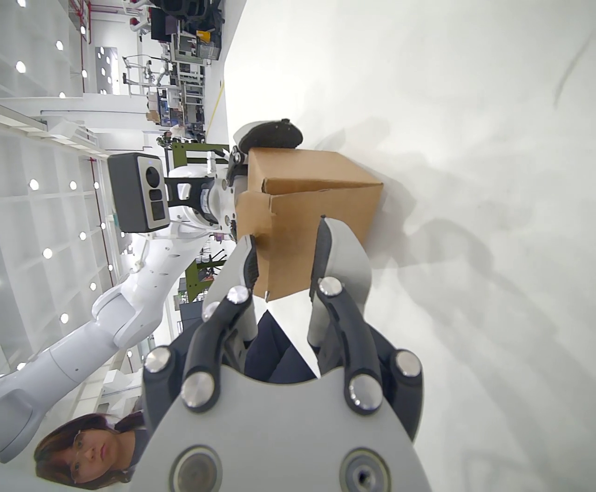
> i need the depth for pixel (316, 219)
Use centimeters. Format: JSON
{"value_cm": 13.6}
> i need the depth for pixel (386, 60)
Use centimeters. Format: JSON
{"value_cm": 14.3}
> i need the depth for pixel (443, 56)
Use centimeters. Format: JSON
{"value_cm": 11.0}
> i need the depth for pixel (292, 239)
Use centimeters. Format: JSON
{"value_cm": 13.4}
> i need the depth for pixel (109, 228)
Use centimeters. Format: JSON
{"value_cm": 568.7}
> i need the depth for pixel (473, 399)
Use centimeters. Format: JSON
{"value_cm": 11.6}
